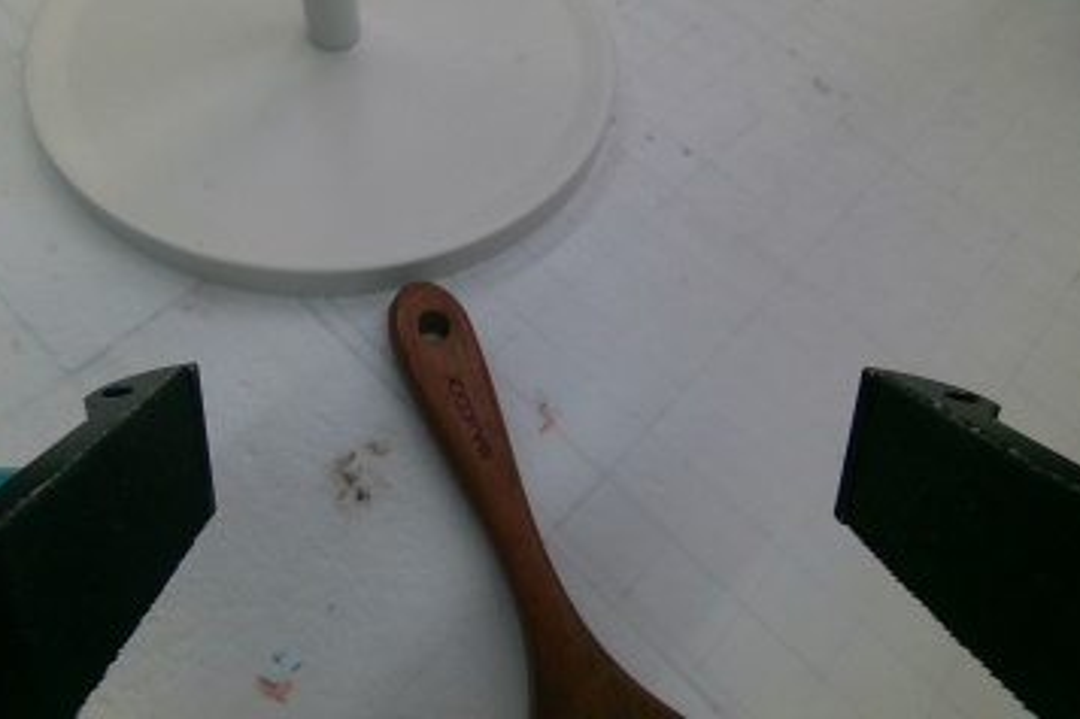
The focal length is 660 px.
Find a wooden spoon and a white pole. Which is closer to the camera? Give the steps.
Wooden spoon: at (580, 684), depth ≈ 14.5 cm
White pole: at (338, 28), depth ≈ 22.8 cm
Compare the depths: 14.5 < 22.8
Closer: wooden spoon
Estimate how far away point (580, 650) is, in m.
0.148
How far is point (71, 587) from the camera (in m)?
0.065
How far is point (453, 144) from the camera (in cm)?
21.8
